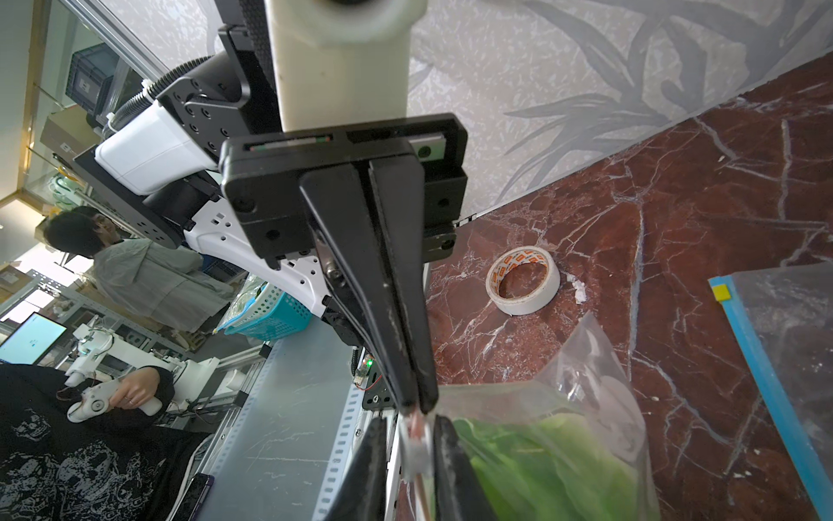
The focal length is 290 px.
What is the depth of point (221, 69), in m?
0.188
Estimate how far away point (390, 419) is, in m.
0.409
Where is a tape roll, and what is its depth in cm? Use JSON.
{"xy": [530, 302], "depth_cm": 36.5}
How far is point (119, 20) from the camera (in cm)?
55.4
